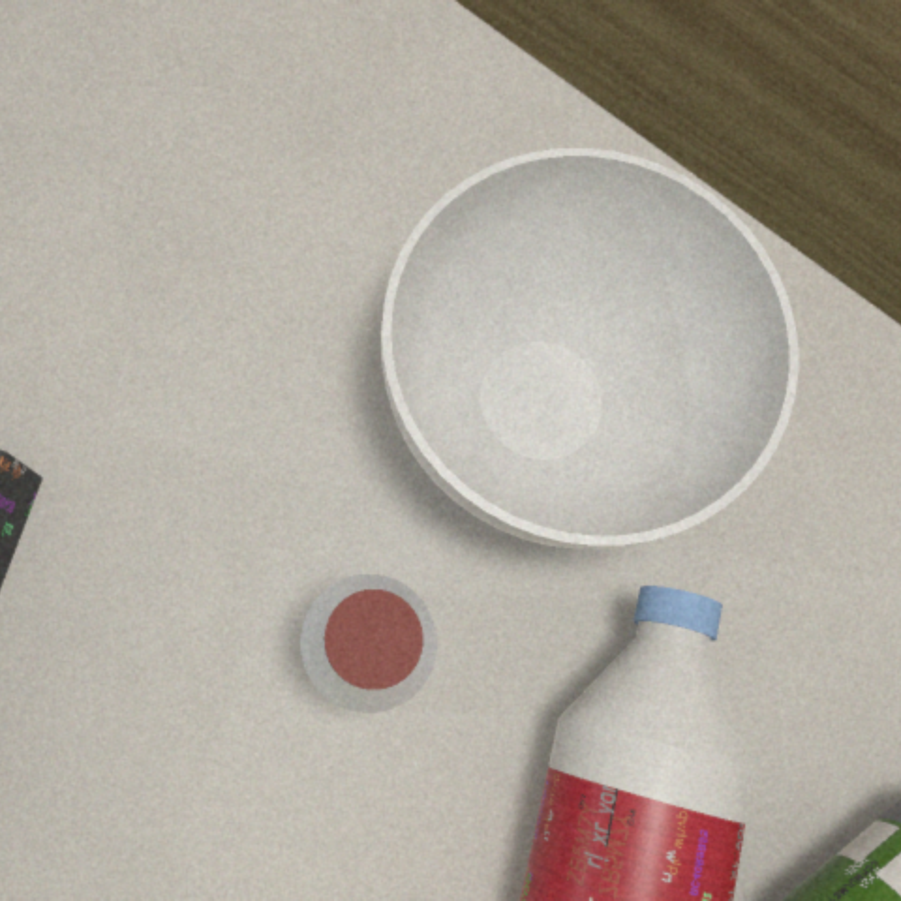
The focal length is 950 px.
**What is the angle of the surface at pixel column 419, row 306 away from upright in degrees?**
about 26 degrees

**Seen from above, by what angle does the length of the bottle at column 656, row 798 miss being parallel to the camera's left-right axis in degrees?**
about 76 degrees

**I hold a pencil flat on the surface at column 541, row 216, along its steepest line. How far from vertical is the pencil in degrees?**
about 23 degrees

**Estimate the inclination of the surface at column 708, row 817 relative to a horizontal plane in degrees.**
about 19 degrees

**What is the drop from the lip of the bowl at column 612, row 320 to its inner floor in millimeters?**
about 78 mm

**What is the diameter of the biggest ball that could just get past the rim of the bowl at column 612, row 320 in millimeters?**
about 140 mm

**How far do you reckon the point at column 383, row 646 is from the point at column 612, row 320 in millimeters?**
about 192 mm

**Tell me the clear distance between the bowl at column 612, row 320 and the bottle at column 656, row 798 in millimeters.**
about 20 mm

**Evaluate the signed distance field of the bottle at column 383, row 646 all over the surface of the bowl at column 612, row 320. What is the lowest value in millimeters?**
about 34 mm

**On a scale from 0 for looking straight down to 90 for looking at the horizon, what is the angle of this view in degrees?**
about 15 degrees

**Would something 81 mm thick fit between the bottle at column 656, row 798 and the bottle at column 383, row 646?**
no

